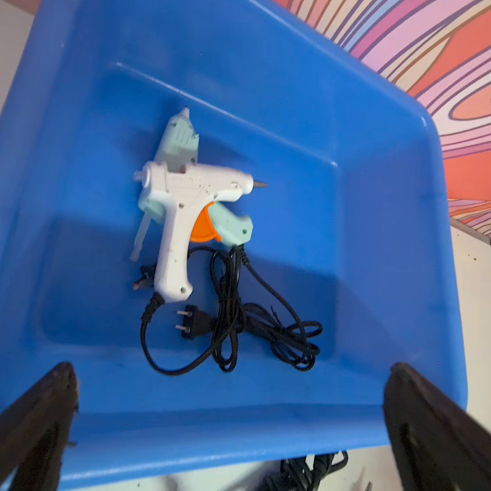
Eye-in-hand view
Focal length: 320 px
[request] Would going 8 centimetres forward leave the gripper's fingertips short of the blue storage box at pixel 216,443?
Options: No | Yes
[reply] No
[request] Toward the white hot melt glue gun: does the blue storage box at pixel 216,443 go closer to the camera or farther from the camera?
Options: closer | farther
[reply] farther
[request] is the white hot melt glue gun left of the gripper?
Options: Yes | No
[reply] Yes
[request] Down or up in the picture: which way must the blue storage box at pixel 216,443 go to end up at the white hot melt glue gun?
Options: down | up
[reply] up
